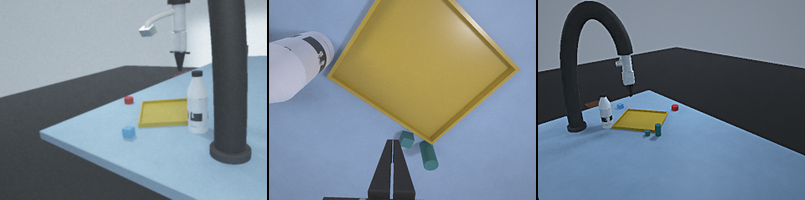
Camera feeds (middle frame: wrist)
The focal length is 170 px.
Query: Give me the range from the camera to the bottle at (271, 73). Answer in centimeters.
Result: 14.1
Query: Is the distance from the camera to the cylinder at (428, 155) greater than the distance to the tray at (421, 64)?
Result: Yes.
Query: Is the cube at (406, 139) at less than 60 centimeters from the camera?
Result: Yes.
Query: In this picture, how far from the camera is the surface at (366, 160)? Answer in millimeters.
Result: 387
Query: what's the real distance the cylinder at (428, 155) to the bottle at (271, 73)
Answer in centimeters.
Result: 27.9
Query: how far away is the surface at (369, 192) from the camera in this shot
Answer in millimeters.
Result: 106
